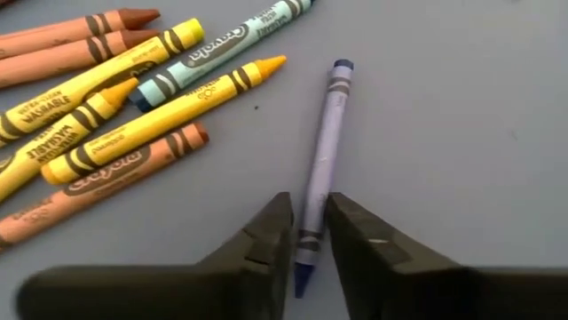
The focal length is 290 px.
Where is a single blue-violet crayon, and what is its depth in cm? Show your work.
Position in the image: (325, 142)
Opposite edges: (297, 298), (343, 59)
Span in pixels = sqrt((343 - 297)**2 + (298 - 59)**2) = 243 px
Real span ~ 9.2 cm
Distance from the camera = focal length * real span / span in pixels = 290 * 9.2 / 243 = 11.0 cm
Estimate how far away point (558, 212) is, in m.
0.126
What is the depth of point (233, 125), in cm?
10.9
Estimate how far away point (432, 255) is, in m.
0.061
